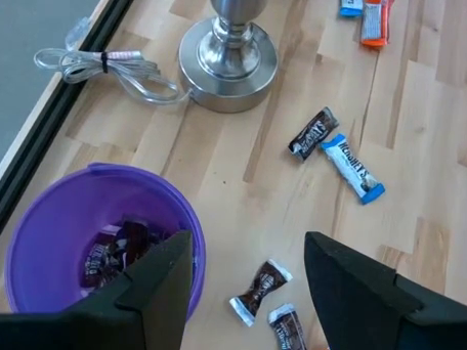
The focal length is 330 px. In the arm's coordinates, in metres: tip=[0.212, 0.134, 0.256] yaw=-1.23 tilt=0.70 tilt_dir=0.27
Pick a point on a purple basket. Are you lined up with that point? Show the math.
Purple basket: at (111, 190)
Spot straight below the gripper: (217, 290)
Gap right in the image ≈ -0.100 m
Gap up in the image ≈ 0.082 m
Image right, in the arm's axes = (cos(yaw), sin(yaw)) = (cos(-1.23), sin(-1.23)) = (0.334, -0.942)
Image up, in the arm's axes = (-sin(yaw), cos(yaw)) = (0.942, 0.334)
Move = gap right × image right + gap up × image up = -0.100 × (0.334, -0.942) + 0.082 × (0.942, 0.334) = (0.044, 0.122) m
Target = tip + move = (0.212, 0.134) + (0.044, 0.122) = (0.256, 0.256) m
Length of the move = √(0.044² + 0.122²) = 0.130 m
Lined up (within 0.02 m)? 0.130 ≥ 0.02, so no
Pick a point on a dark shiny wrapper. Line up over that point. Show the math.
Dark shiny wrapper: at (323, 123)
Spot straight below the gripper: (217, 290)
Gap right in the image ≈ 0.133 m
Gap up in the image ≈ 0.200 m
Image right, in the arm's axes = (cos(yaw), sin(yaw)) = (cos(-1.23), sin(-1.23)) = (0.334, -0.942)
Image up, in the arm's axes = (-sin(yaw), cos(yaw)) = (0.942, 0.334)
Move = gap right × image right + gap up × image up = 0.133 × (0.334, -0.942) + 0.200 × (0.942, 0.334) = (0.233, -0.058) m
Target = tip + move = (0.212, 0.134) + (0.233, -0.058) = (0.445, 0.076) m
Length of the move = √(0.233² + (-0.058)²) = 0.240 m
Lined up to begin with (within 0.02 m)? 0.240 ≥ 0.02, so no
